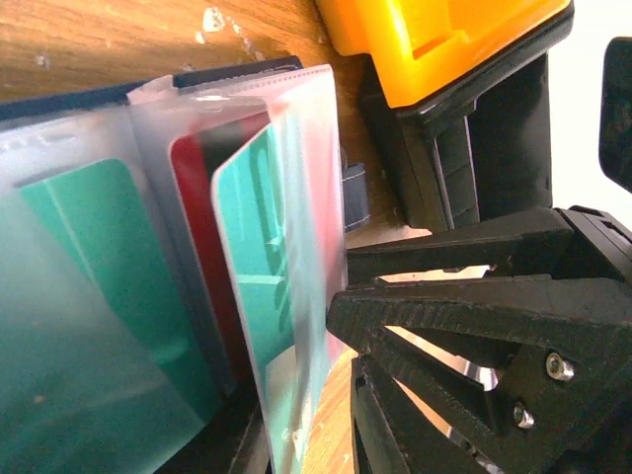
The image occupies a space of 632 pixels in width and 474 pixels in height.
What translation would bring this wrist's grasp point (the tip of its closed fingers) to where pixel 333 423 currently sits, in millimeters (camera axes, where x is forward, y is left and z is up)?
(56, -7, -37)

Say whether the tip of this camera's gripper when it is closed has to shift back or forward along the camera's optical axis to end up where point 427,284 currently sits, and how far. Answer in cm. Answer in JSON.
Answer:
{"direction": "forward", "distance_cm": 1.8}

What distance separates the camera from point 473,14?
0.125 m

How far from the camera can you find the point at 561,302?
9.8 centimetres

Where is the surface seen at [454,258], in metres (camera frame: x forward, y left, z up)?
(0.134, -0.049, -0.006)

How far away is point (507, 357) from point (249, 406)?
0.353 ft

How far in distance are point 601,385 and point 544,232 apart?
5.2 cm

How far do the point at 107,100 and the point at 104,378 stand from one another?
4.8 centimetres

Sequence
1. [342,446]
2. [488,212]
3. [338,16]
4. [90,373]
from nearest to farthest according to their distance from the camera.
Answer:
[90,373] → [338,16] → [342,446] → [488,212]

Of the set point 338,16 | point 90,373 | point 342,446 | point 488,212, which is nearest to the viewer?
point 90,373

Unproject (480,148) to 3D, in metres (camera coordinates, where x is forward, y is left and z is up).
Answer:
(0.259, -0.111, 0.062)

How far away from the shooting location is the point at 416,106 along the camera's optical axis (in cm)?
13.3

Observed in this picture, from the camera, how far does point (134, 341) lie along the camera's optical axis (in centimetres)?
6.5

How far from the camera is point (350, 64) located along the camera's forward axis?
0.537ft

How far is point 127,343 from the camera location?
6.4 centimetres

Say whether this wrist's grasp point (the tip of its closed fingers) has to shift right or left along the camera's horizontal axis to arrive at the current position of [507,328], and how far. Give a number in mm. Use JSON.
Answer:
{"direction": "right", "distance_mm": 49}

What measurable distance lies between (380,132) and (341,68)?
0.035 meters

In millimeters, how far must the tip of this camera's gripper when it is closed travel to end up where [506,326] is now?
50

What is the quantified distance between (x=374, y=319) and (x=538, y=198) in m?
0.165

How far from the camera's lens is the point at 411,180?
0.614ft

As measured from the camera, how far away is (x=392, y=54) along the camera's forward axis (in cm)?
11.6

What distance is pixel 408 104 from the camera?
0.427ft

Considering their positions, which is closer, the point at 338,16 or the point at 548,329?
the point at 548,329

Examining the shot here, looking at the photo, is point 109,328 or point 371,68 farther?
point 371,68

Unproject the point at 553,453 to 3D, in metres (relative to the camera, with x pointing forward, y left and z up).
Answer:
(0.107, -0.067, -0.059)

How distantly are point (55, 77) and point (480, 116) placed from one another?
0.881ft

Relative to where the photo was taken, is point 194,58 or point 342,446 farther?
point 342,446
